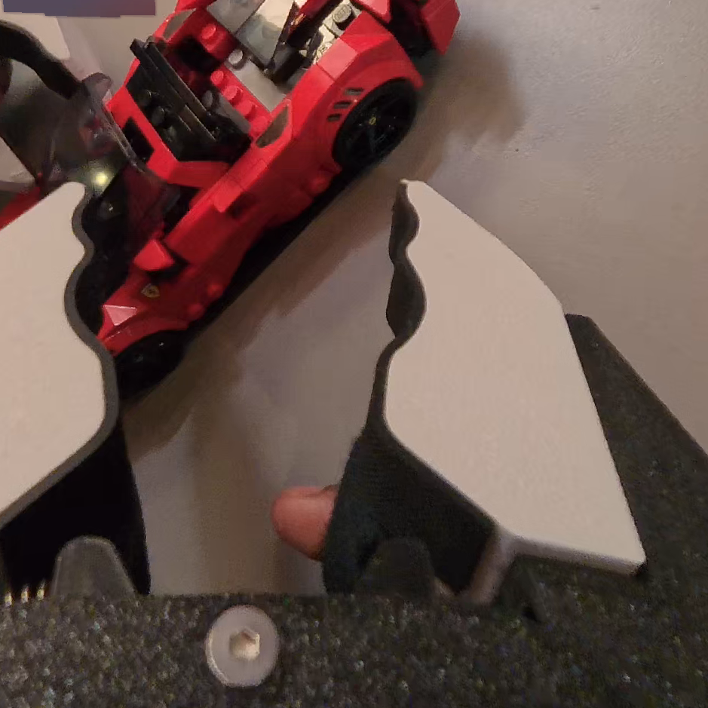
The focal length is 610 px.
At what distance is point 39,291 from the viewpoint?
87 millimetres

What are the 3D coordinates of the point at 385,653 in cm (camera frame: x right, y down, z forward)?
(0.2, 2.4, 5.7)

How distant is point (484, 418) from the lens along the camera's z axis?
0.081m

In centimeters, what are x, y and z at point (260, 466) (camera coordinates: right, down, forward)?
(-2.4, 2.7, 15.9)

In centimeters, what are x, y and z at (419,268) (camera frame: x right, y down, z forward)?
(1.0, -1.5, 10.2)

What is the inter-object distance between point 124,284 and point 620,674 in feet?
0.406

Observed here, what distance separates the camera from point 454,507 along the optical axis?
0.073 metres

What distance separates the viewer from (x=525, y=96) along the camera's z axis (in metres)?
0.142

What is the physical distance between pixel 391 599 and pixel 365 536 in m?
0.085

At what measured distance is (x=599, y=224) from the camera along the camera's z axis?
13.4cm

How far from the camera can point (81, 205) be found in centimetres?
10.5

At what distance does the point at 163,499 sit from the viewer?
170 millimetres

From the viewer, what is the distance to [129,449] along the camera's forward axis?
0.177 m

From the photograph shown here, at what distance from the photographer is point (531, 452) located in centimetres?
7.8

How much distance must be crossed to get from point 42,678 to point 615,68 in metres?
0.147
